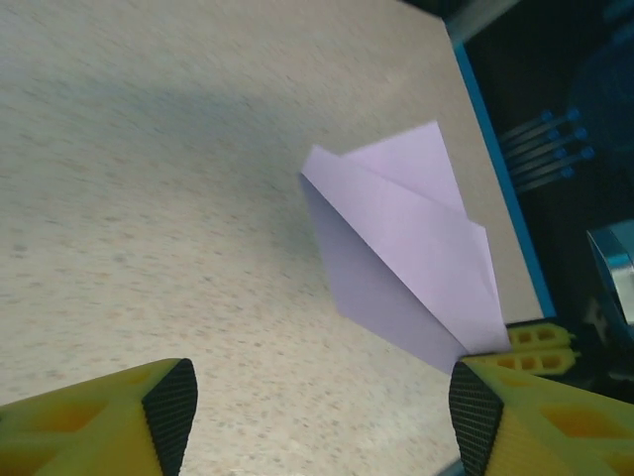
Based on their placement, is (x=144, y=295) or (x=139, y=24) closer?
(x=144, y=295)

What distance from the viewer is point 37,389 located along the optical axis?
0.825 ft

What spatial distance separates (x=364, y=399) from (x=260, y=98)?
1.134 ft

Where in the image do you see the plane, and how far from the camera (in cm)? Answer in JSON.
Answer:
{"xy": [406, 258], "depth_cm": 21.4}

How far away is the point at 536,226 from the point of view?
0.74 meters

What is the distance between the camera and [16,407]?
0.219 ft

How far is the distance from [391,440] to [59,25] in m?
0.50

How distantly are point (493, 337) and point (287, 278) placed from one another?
0.682 feet

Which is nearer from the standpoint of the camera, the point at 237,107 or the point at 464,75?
the point at 237,107

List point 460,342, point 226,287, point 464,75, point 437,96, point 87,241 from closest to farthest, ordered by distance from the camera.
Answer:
point 460,342
point 87,241
point 226,287
point 437,96
point 464,75

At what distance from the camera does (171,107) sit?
1.206 ft

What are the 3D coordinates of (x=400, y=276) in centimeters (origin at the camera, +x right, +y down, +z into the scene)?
(4.7, 2.2, 21.8)

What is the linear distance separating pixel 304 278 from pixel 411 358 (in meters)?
0.17

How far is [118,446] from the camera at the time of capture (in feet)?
0.21

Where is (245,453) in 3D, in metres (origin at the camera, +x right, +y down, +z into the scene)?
(-0.059, 0.178, 0.316)

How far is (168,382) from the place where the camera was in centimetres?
8.1

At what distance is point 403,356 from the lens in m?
0.45

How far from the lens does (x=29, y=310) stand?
261 mm
